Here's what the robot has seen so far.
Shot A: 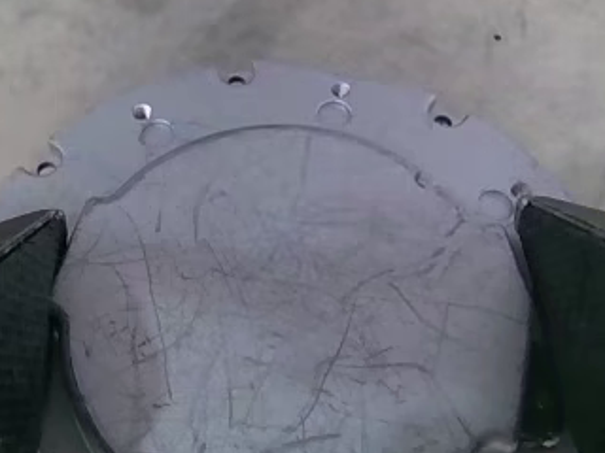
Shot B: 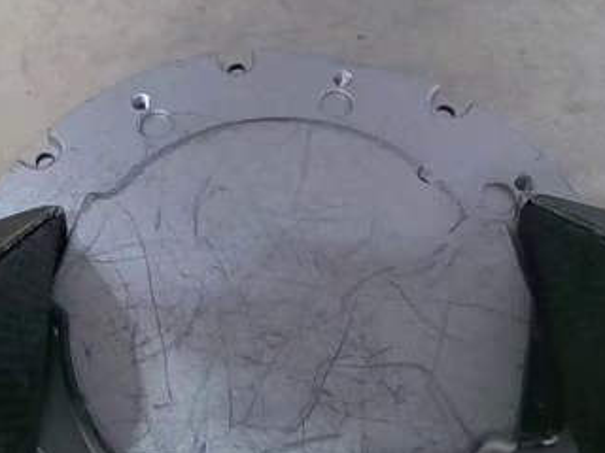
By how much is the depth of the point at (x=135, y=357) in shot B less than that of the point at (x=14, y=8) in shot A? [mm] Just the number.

69

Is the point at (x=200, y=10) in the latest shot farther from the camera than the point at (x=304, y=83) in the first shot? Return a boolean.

true

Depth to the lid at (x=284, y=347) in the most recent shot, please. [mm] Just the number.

94

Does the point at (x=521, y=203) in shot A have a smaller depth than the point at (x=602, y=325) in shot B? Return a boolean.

false

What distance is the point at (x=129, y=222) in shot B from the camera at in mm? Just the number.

102

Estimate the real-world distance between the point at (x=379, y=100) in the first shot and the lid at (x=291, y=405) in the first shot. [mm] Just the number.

49

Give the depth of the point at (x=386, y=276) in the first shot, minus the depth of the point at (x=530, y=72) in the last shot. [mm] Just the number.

-44

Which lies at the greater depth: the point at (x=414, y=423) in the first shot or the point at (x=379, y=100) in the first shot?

point at (x=379, y=100) in the first shot

